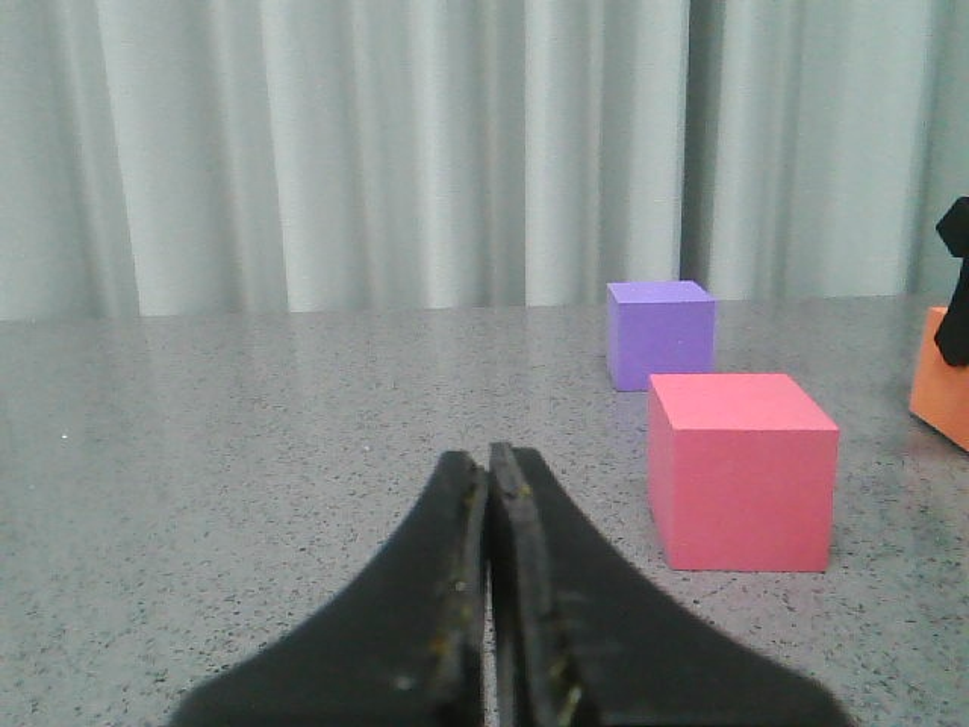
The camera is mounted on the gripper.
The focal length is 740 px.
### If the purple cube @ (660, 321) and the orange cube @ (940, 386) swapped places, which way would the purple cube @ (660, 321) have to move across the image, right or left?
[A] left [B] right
[B]

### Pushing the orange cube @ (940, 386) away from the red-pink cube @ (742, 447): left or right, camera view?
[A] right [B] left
[A]

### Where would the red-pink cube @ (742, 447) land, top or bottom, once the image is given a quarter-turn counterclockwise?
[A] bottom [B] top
[B]

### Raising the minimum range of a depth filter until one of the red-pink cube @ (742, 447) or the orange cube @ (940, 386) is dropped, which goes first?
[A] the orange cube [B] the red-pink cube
[B]

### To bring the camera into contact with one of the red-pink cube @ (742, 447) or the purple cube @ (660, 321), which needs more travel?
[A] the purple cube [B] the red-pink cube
[A]

